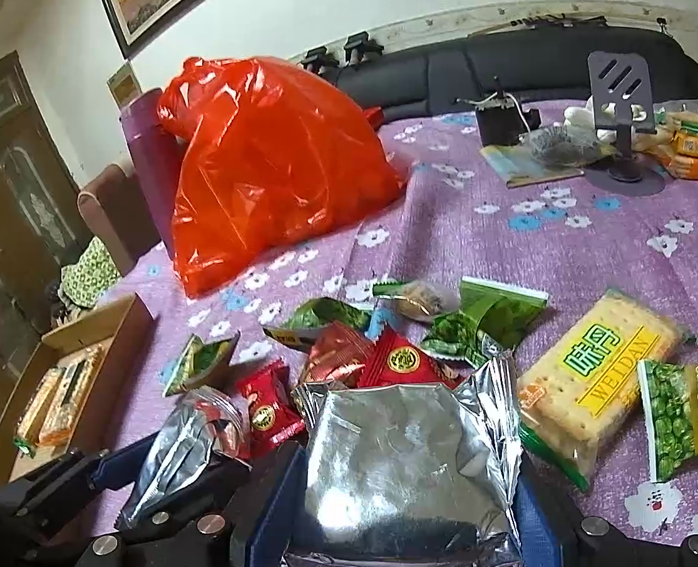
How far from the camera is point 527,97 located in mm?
1117

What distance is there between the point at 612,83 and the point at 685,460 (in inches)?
12.47

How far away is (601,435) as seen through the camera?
121mm

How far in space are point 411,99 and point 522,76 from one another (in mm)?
420

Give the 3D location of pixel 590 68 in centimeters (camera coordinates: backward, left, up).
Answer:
(-26.3, -20.8, 21.1)

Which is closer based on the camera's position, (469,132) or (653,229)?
(653,229)

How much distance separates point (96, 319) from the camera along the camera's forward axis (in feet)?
1.249

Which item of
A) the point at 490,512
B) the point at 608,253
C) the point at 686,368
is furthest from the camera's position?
the point at 608,253

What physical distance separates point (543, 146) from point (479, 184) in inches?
2.99

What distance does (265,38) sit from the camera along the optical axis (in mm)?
1602

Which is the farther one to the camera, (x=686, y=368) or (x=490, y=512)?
(x=686, y=368)

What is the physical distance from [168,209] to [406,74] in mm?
1191

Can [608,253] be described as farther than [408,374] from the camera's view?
Yes

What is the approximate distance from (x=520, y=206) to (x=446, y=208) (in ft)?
0.213

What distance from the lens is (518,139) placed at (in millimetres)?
395

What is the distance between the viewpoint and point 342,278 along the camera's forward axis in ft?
0.967

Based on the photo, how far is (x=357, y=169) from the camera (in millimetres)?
348

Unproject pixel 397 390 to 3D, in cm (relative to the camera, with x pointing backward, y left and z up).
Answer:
(-11.7, -1.5, -3.4)

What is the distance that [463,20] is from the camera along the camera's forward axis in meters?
1.260

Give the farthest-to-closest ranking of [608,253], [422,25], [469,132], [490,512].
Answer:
1. [422,25]
2. [469,132]
3. [608,253]
4. [490,512]

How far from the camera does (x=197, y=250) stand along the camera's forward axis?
0.365 meters

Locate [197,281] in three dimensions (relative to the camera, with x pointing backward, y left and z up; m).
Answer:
(-0.373, 0.155, 0.006)

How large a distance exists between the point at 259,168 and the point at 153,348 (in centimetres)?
19.5
